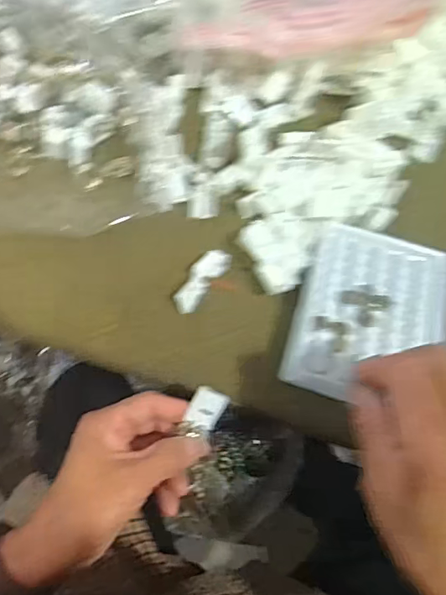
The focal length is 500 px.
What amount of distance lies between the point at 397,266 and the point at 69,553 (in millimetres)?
313

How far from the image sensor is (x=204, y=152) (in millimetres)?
450

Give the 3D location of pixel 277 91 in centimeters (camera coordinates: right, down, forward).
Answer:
(4.0, -18.0, 48.0)

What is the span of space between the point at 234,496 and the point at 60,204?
61.0 centimetres

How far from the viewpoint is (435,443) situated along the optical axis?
0.25 meters

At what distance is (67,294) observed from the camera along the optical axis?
1.225 feet

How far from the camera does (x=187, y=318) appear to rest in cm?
38.3

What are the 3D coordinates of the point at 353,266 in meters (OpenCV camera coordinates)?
(0.091, -0.021, 0.410)

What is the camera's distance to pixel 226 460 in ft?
2.97

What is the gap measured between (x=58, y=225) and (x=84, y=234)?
0.02m

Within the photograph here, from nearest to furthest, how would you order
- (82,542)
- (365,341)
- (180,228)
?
(82,542), (365,341), (180,228)

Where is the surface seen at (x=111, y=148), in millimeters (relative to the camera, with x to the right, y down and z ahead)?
(-98, -125, 421)

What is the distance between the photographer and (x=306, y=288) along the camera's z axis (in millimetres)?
400

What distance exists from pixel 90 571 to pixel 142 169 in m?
0.35

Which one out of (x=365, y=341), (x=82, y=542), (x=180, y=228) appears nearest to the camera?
(x=82, y=542)

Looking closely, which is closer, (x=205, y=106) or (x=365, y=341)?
(x=365, y=341)

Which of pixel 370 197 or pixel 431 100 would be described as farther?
pixel 431 100

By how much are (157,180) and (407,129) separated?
241 millimetres

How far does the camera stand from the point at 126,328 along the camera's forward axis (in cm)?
37.3

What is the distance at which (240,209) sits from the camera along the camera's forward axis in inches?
16.92

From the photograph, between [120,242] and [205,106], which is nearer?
[120,242]

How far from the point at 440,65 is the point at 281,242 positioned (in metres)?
0.23

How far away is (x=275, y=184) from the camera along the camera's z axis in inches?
17.21
